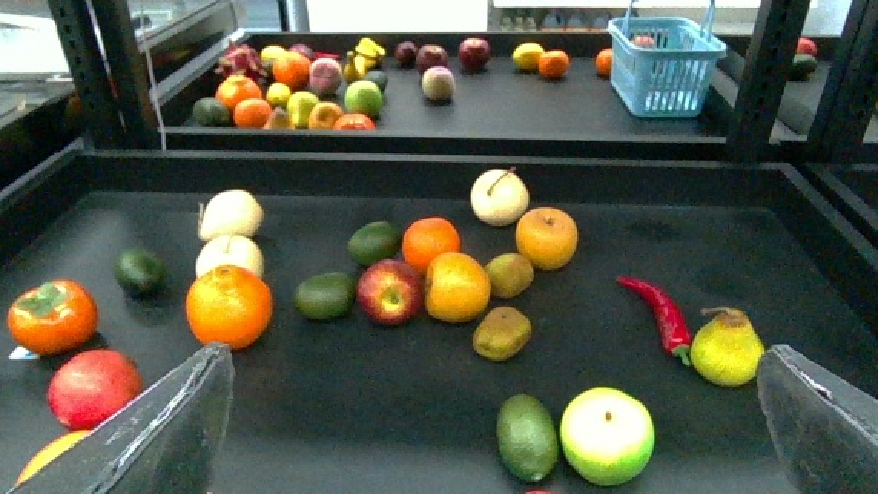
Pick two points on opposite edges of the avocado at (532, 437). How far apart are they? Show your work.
Physical size ~ 5.4 cm
Edge pixels: (498, 442), (556, 434)
Size in pixels = sqrt((556 - 498)**2 + (442 - 434)**2) = 59 px
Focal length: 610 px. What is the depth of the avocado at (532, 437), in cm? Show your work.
Depth = focal length * physical size / size in pixels = 610 * 5.4 / 59 = 55.8 cm
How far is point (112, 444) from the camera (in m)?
0.075
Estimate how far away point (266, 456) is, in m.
0.600
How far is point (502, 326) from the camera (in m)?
0.702
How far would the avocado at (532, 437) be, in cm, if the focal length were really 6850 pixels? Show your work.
Depth = focal length * physical size / size in pixels = 6850 * 5.4 / 59 = 626.9 cm
